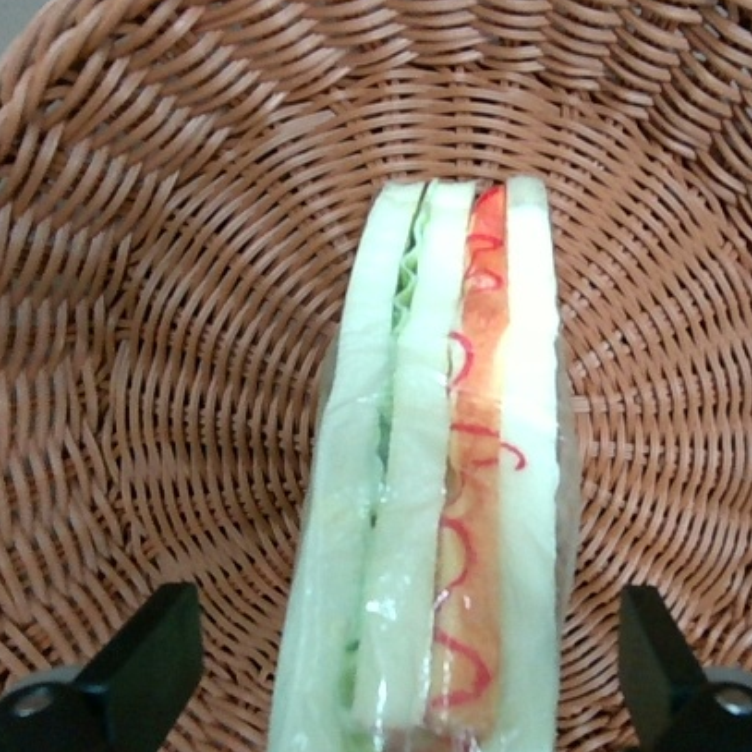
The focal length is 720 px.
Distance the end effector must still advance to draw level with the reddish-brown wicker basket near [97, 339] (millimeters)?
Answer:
66 mm.
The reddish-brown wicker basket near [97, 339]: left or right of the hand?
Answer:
Left.
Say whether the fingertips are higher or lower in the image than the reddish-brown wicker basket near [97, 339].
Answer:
Lower.
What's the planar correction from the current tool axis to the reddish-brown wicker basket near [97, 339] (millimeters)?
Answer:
102 mm to the left, 51 mm up.
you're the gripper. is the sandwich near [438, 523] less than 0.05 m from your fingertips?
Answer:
Yes.
